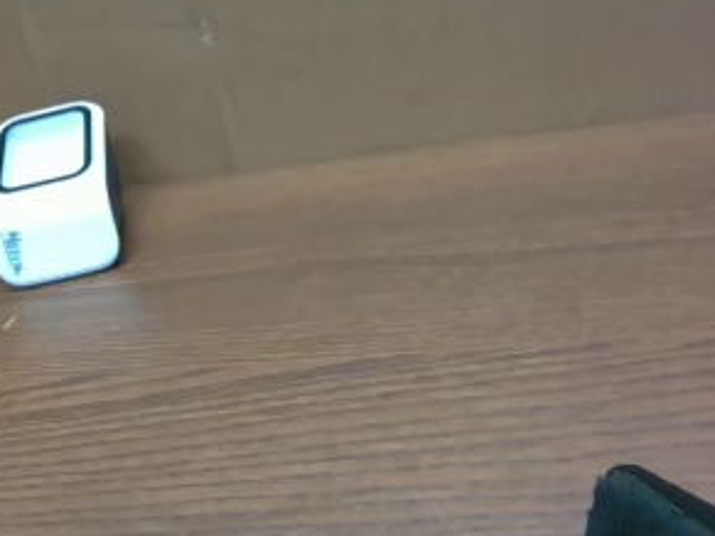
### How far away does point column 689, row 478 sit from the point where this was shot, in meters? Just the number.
0.327

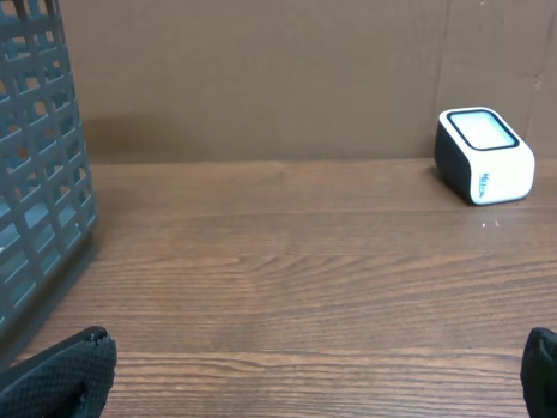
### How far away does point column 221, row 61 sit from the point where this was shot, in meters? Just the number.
0.579

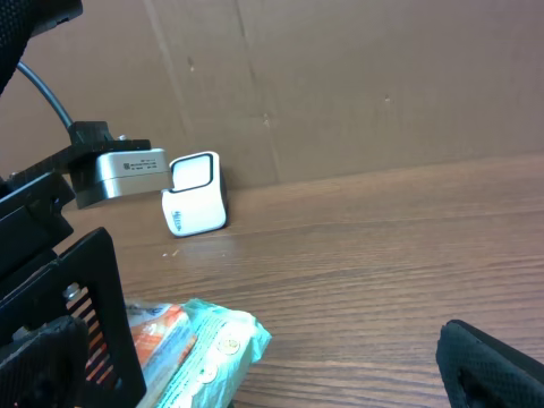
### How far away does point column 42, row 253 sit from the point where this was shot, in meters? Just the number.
0.134

